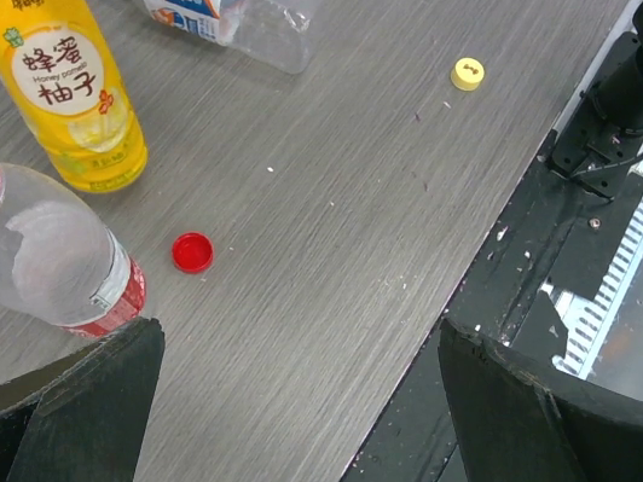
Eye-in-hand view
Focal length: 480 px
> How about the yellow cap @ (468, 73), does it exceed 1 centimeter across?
Yes.
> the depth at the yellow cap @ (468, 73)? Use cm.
Depth: 45.5 centimeters.
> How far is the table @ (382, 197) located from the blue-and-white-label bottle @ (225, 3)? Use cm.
That's roughly 20.9 centimeters.
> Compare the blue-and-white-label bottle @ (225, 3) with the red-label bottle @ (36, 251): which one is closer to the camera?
The red-label bottle, it seems.
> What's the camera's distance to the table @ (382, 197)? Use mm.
Looks like 417 millimeters.
